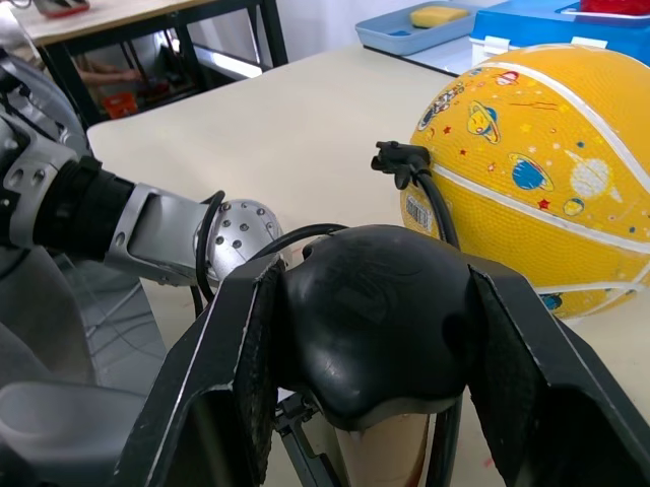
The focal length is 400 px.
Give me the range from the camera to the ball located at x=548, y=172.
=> Roughly 7.5 inches from the viewpoint.
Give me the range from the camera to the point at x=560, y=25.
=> Roughly 18.3 inches from the viewpoint.
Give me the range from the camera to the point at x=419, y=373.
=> Roughly 2.7 inches from the viewpoint.
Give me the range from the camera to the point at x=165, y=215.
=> Roughly 10.2 inches from the viewpoint.
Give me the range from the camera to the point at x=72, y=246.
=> Roughly 9.6 inches from the viewpoint.
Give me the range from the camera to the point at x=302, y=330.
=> Roughly 2.9 inches from the viewpoint.
